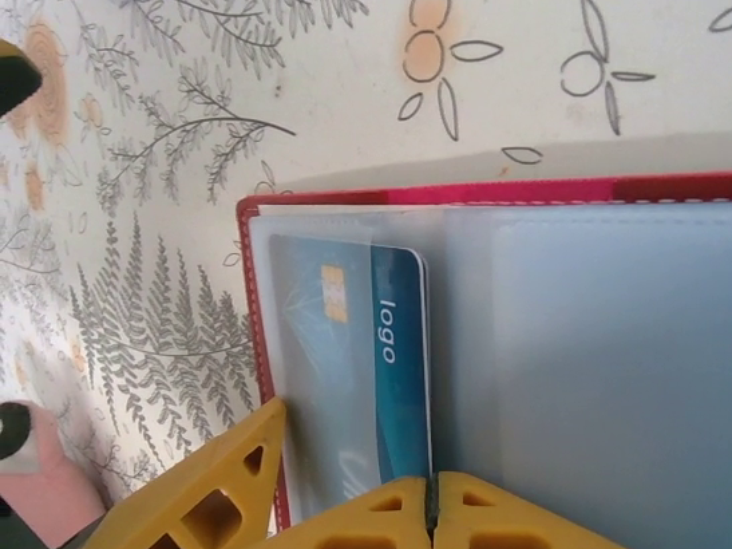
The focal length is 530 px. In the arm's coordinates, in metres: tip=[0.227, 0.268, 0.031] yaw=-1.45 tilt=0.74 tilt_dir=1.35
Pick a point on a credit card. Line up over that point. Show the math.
Credit card: pixel (399, 359)
Going straight down, the gripper lands at: (476, 473)
Error right in the picture ≈ -0.014 m
Error up in the picture ≈ 0.022 m
Picture right, in the arm's axes = (cos(yaw), sin(yaw)) = (cos(-1.45), sin(-1.45)) = (0.121, -0.993)
Picture up, in the arm's axes = (-sin(yaw), cos(yaw)) = (0.993, 0.121)
Move = error right × picture right + error up × picture up = -0.014 × (0.121, -0.993) + 0.022 × (0.993, 0.121) = (0.020, 0.017) m
Target = tip + move = (0.227, 0.268) + (0.020, 0.017) = (0.247, 0.285) m
Length of the move = √(0.020² + 0.017²) = 0.026 m
Already lined up (within 0.02 m)? 0.026 ≥ 0.02, so no
